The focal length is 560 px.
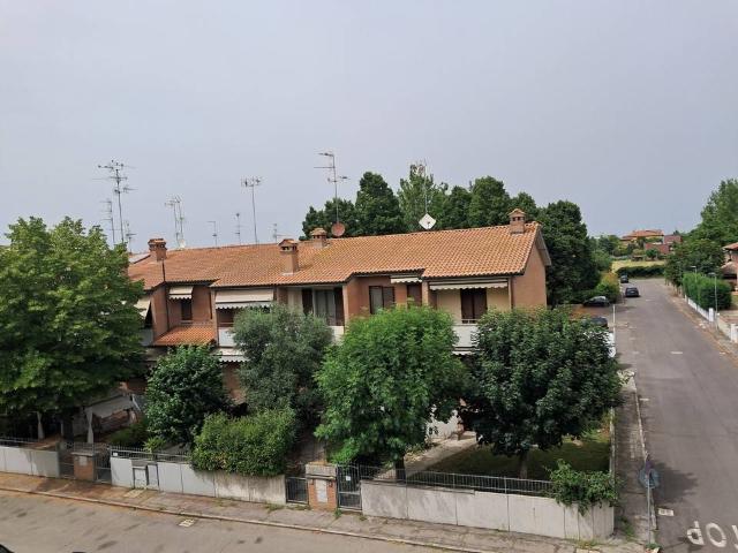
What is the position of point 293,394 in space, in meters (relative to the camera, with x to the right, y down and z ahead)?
(-2.80, 4.39, 20.89)

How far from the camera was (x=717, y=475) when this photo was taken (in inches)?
714

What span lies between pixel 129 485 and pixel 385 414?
11021mm

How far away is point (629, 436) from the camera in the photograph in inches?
873

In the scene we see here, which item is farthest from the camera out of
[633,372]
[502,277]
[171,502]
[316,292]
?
[633,372]

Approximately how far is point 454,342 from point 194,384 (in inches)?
390

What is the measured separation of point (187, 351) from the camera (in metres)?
21.6

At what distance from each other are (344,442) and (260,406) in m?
4.81

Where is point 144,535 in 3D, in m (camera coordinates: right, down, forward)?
(-6.93, 8.00, 17.38)

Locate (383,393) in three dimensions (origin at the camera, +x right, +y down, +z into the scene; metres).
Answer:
(0.41, 3.30, 15.87)

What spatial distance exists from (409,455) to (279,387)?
216 inches

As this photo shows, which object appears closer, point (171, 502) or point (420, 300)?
point (171, 502)

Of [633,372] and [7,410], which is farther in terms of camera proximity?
[633,372]

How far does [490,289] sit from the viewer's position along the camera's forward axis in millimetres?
24234

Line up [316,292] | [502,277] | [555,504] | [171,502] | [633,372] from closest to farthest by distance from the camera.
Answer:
[555,504]
[171,502]
[502,277]
[316,292]
[633,372]

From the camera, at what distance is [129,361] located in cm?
2469

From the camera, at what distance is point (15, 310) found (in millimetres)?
20984

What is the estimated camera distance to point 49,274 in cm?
2127

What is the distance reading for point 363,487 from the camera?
56.9ft

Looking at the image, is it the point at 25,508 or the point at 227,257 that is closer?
the point at 25,508

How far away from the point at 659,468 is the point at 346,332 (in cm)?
1163

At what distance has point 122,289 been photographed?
936 inches

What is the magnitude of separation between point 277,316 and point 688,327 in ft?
124
